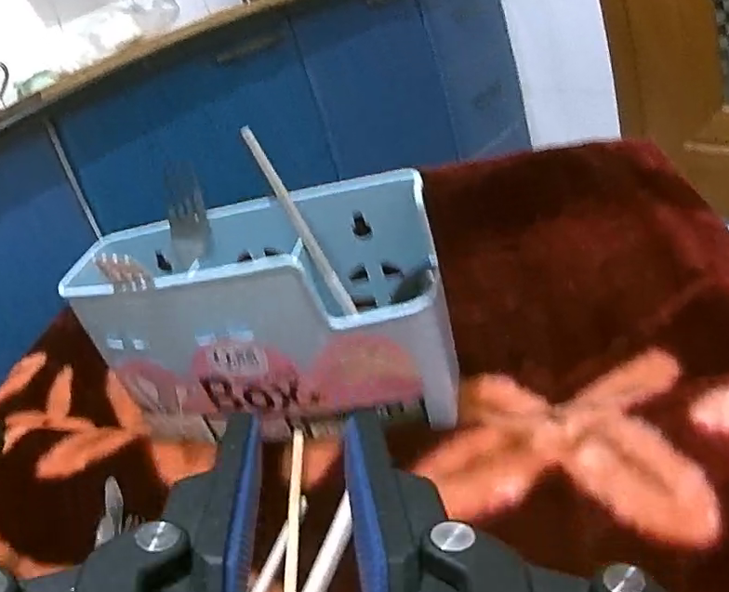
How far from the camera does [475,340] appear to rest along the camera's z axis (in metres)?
0.328

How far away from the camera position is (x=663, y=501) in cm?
19.8

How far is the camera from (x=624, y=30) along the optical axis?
1.234 m

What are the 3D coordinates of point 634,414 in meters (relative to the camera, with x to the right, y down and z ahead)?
(0.126, 0.054, 0.240)

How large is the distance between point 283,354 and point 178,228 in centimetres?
9.9

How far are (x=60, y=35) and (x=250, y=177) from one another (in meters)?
0.632

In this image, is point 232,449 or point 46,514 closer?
point 232,449

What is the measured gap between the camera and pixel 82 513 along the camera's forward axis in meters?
0.272

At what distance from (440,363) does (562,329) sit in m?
0.090

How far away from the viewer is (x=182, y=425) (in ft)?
1.009

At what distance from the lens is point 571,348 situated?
1.002 feet

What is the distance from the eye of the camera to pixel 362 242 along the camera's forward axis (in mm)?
292

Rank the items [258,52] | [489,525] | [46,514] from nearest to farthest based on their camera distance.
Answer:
1. [489,525]
2. [46,514]
3. [258,52]

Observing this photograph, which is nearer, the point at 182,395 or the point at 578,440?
the point at 578,440

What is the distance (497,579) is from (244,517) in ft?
0.136

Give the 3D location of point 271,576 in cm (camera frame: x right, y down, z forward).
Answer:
(-3.6, 11.8, 21.6)

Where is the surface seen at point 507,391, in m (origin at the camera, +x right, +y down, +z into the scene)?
(0.079, 0.052, 0.304)

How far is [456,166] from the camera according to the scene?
541mm

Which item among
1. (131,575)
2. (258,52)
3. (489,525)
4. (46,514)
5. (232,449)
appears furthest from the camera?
(258,52)

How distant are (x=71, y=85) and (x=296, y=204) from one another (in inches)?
22.36

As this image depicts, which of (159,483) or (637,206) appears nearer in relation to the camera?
(159,483)

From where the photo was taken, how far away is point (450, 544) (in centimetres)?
7.9

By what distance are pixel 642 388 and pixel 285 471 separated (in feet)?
0.615
